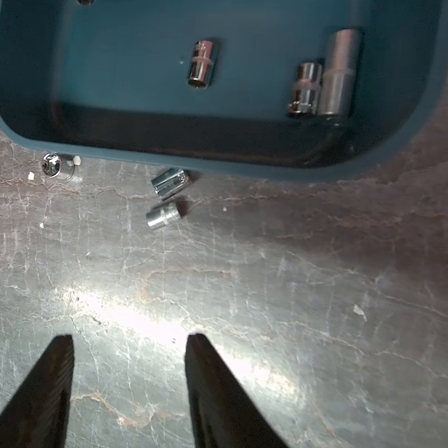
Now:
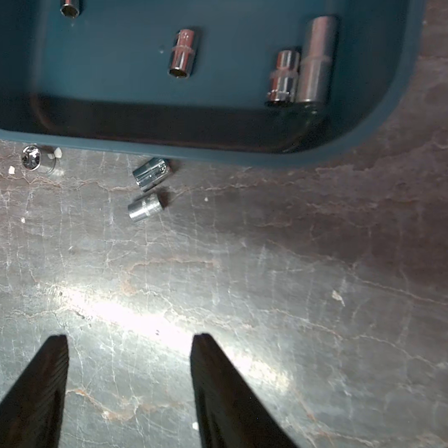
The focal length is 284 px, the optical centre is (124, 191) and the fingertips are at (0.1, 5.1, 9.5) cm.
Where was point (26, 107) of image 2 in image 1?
[46, 115]
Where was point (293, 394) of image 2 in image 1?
[312, 408]
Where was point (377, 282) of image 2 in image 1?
[401, 297]
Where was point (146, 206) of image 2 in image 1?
[164, 215]
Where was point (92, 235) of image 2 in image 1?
[109, 242]
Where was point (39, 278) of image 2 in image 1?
[57, 282]
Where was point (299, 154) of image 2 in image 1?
[321, 168]
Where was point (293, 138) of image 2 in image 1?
[315, 150]
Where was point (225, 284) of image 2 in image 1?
[243, 294]
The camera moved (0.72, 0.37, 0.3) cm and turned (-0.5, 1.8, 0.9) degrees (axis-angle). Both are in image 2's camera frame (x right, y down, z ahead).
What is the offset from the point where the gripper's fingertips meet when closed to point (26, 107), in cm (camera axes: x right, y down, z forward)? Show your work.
Same point in image 1: (46, 115)
Lens distortion: small
With the camera's turn undone = (46, 115) rotated by (0.5, -1.8, -0.9) degrees = (35, 113)
Parallax in x = 35 - 26 = 9 px, too small to triangulate
Estimated depth ~ 23.8 cm
Right of the camera ~ -8.2 cm
Down from the camera ~ -6.6 cm
Offset = (right, down, depth) - fingertips = (-8.2, -6.6, 23.8) - (0.1, 5.1, 9.5) = (-8.3, -11.7, 14.3) cm
Would closing now pinch that exact spot? no
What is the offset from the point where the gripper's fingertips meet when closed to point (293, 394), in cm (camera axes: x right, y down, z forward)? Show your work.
Same point in image 1: (312, 408)
Lens distortion: small
With the camera's turn undone = (312, 408) rotated by (0.5, -1.8, -0.9) degrees = (302, 397)
Parallax in x = 302 - 293 = 9 px, too small to triangulate
Estimated depth ~ 18.2 cm
Right of the camera ~ 10.8 cm
Down from the camera ~ 12.2 cm
Offset = (right, down, depth) - fingertips = (10.8, 12.2, 18.2) - (0.1, 5.1, 9.5) = (10.7, 7.1, 8.7) cm
Would closing now pinch that exact spot? no
